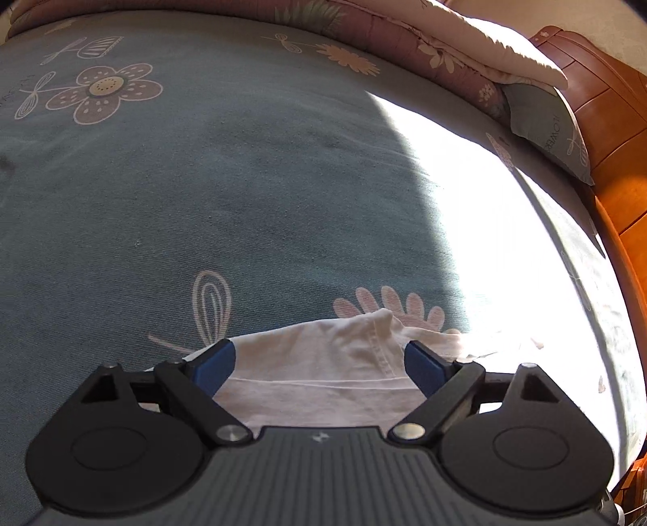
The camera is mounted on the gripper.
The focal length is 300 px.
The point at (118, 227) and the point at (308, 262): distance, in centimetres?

15.9 centimeters

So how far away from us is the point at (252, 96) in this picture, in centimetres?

33.5 centimeters

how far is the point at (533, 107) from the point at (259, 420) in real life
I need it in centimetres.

97.3 centimeters

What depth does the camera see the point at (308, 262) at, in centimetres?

24.1 centimeters

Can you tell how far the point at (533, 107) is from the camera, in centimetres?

61.1 centimeters

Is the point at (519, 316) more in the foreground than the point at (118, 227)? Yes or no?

No

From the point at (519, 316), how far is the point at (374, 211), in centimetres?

21.9 centimeters

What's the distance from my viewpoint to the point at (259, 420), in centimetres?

15.0 centimeters

